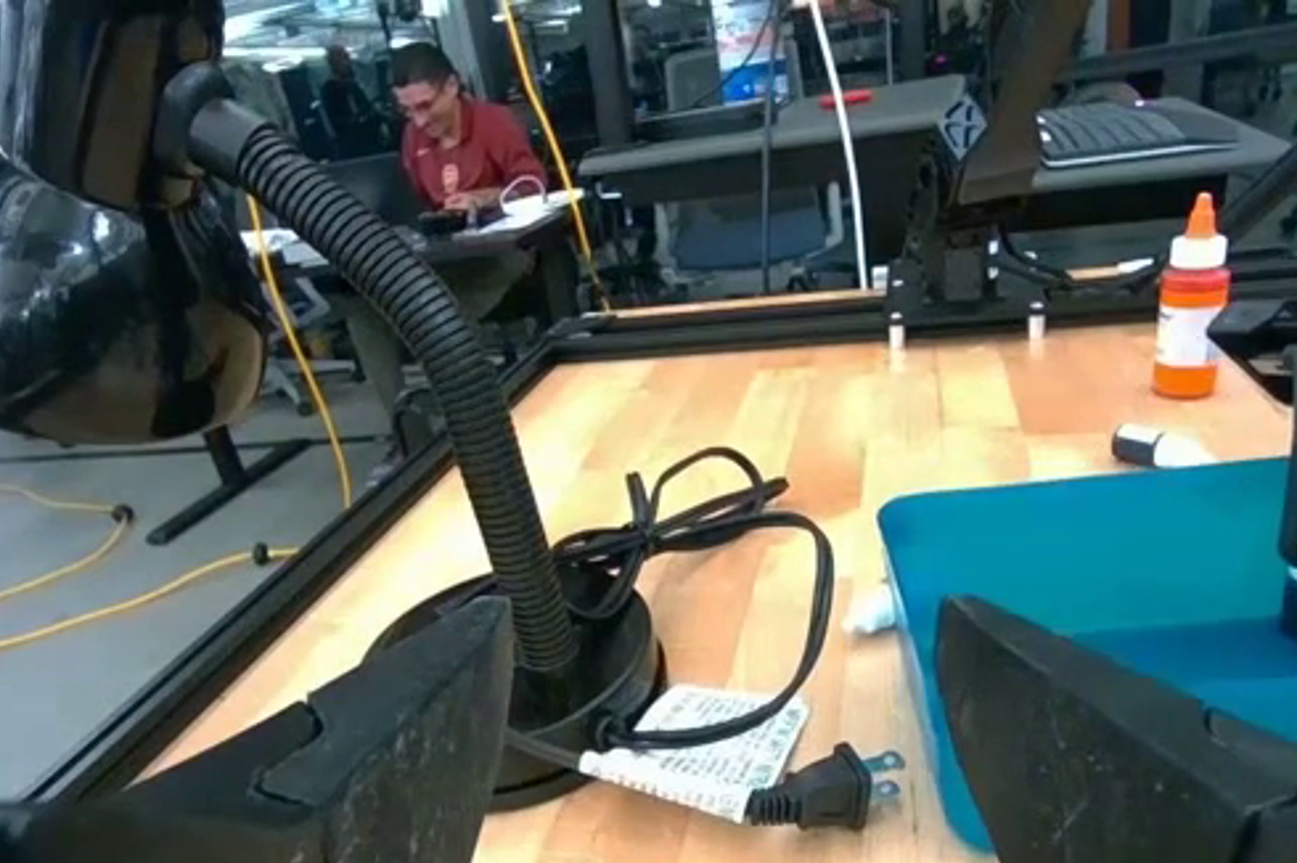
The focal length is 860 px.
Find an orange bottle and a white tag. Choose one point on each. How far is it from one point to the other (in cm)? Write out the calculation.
Orange bottle: at (1197, 279), depth ≈ 50.3 cm
White tag: at (705, 779), depth ≈ 27.7 cm
Difference in the image plane ≈ 37.4 cm
Depth difference = 50.3 - 27.7 = 22.6 cm
Straight-line distance = √(difference in the image plane² + depth difference²) = √(37.4² + 22.6²) = 43.7 cm
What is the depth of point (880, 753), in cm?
31.2
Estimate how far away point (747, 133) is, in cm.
107.0
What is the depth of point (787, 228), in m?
1.56
